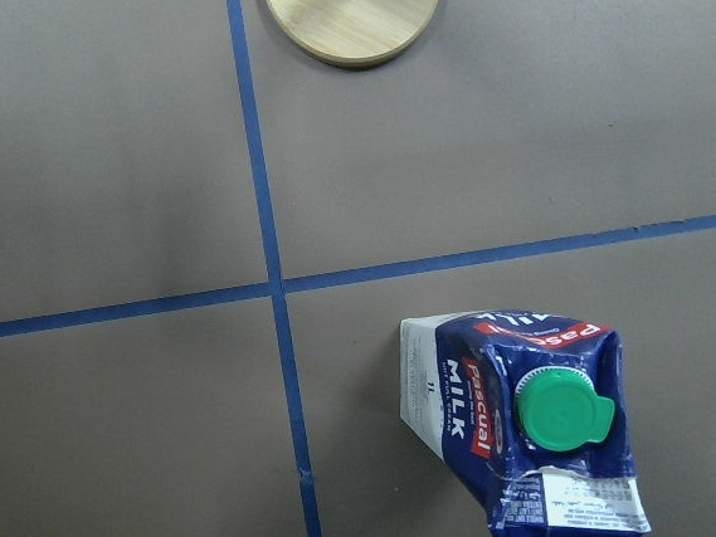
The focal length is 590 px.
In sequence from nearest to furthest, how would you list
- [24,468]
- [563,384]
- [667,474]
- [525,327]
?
[563,384]
[525,327]
[24,468]
[667,474]

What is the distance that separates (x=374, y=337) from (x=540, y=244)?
0.136 m

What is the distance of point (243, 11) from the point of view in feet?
1.346

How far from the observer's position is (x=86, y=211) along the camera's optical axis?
396 millimetres

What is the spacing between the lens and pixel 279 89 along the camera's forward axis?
41.0cm

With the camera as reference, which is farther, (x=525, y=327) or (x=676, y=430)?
(x=676, y=430)

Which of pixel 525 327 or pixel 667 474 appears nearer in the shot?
pixel 525 327

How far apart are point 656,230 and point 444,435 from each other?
0.243m

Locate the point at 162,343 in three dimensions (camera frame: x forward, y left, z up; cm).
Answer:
(39.6, 13.3, -5.2)

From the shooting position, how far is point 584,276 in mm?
423

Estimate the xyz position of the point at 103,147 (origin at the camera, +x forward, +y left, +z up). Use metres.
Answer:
(0.399, 0.174, 0.083)

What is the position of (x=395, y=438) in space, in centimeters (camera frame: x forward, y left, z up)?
(40.7, -2.6, -11.9)

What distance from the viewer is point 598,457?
0.751 ft

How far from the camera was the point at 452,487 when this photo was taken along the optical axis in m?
0.409

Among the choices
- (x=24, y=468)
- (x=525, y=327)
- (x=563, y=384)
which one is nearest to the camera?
(x=563, y=384)

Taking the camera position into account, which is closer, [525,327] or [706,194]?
[525,327]

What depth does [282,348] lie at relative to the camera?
40.3 centimetres

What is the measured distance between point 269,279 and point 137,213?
0.331 feet

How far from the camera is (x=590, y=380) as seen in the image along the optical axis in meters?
0.233

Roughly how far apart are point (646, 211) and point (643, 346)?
0.319ft

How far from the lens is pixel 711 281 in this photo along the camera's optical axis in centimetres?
43.0

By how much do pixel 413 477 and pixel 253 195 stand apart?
0.226 m

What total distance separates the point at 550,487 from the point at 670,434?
25.1cm
